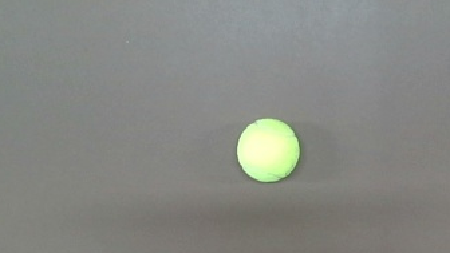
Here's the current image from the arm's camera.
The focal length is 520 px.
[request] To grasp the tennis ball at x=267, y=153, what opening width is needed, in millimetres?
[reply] I'd put it at 67 mm.
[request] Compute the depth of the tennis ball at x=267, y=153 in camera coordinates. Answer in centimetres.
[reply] Estimated at 52.9 cm.
